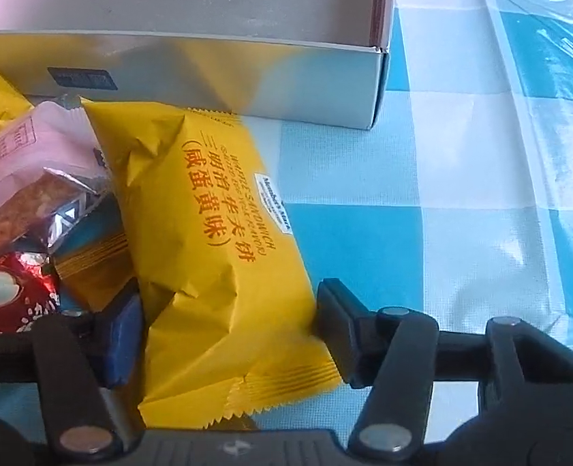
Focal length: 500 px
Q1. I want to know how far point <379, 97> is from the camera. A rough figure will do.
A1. It's about 18 centimetres away.

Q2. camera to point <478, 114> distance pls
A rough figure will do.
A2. It's 21 centimetres away.

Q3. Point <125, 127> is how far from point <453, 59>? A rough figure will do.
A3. Best guess: 15 centimetres.

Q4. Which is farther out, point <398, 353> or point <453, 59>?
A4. Point <453, 59> lies farther out.

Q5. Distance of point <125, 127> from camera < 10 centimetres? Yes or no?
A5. no

